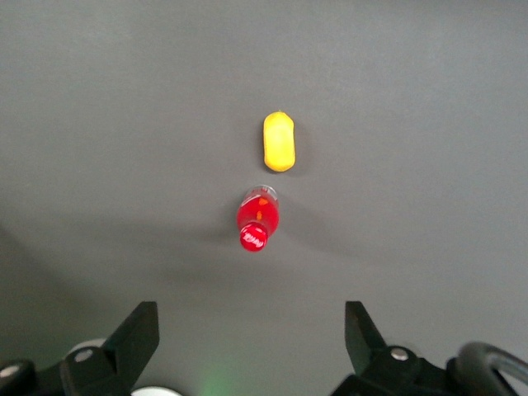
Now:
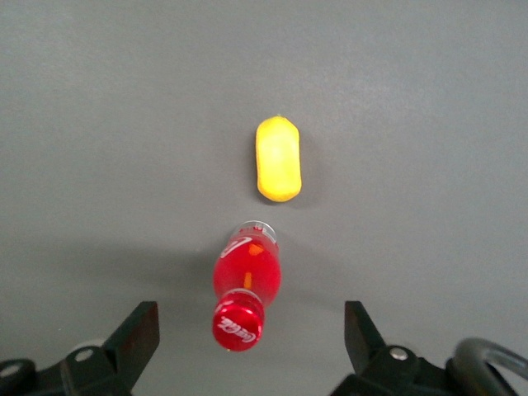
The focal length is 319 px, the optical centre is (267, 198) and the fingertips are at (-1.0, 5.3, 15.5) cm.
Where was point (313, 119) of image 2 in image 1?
[305, 112]
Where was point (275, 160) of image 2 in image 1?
[277, 143]
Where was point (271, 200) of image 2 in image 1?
[273, 170]
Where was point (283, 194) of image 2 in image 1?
[282, 166]
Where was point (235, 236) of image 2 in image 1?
[249, 194]
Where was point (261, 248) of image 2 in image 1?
[267, 201]
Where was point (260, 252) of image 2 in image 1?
[266, 203]
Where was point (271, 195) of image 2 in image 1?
[273, 167]
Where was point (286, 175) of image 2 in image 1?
[284, 153]
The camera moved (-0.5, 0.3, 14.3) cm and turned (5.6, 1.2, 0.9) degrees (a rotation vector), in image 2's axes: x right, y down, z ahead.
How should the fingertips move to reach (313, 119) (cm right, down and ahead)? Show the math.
In image 1: (305, 112)
Lens distortion: small
With the camera's turn undone = (305, 112) rotated by (-5.6, -1.2, -0.9) degrees = (296, 144)
Disparity in y = 144 - 119 = 25 px
Pixels from centre = 144 - 198 = -54 px
Depth = (focal length * move down - pixels from centre * move ahead) / disparity = (319 * 0.3 - (-54) * 14.3) / 25 = (95.7 - (-772.2)) / 25 = 867.9 / 25 = 34.7 cm
Right of the camera = (x - centre x) * depth / focal length = (313 - 267) * 34.7 / 319 = 5.0 cm
Down from the camera = (y - centre y) * depth / focal length = (119 - 198) * 34.7 / 319 = -8.6 cm
From the fingertips = (right, down, depth) - fingertips = (5.0, -8.6, 34.7) - (-1.0, 5.3, 15.5) = (6.0, -13.9, 19.2) cm
Would closing now pinch that exact spot? no
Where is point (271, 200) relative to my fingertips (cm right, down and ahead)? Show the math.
In image 1: (273, 170)
Lens distortion: small
With the camera's turn undone = (273, 170) rotated by (-5.6, -1.2, -0.9) degrees = (266, 201)
Disparity in x = 266 - 271 = -5 px, too small to triangulate
Depth by eye ≈ 32.3 cm
Right of the camera = (x - centre x) * depth / focal length = (271 - 267) * 32.3 / 319 = 0.4 cm
Down from the camera = (y - centre y) * depth / focal length = (200 - 198) * 32.3 / 319 = 0.2 cm
From the fingertips = (right, down, depth) - fingertips = (0.4, 0.2, 32.3) - (-1.0, 5.3, 15.5) = (1.4, -5.1, 16.8) cm
Would closing now pinch that exact spot? no
